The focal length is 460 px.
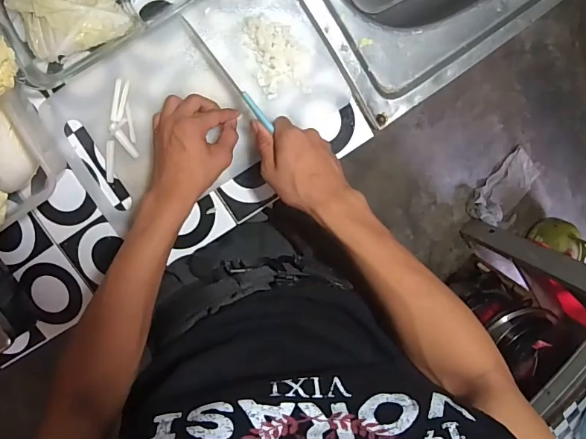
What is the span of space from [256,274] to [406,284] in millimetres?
149

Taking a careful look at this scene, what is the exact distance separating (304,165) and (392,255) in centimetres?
12.2

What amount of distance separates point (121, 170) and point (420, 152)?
1161 mm

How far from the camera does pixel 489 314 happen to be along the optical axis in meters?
1.485

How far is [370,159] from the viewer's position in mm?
1454

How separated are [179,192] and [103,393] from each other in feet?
0.672

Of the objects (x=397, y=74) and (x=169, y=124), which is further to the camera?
(x=397, y=74)

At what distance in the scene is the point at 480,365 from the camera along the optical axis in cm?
36.8

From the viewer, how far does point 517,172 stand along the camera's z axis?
1562 millimetres

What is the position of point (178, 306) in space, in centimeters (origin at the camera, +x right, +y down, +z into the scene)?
(-11.5, 9.1, 45.6)

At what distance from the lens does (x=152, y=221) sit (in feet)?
1.389

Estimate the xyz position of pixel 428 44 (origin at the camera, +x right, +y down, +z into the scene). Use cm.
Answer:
(17.9, -21.8, 54.0)

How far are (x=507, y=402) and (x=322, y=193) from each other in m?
0.259

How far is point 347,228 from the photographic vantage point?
431 millimetres

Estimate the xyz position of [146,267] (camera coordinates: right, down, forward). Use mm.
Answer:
(-134, 45, 406)

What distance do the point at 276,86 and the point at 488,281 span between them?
4.063 feet

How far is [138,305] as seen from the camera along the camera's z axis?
393mm

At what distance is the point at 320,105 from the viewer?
533mm

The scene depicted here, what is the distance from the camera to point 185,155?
441 millimetres
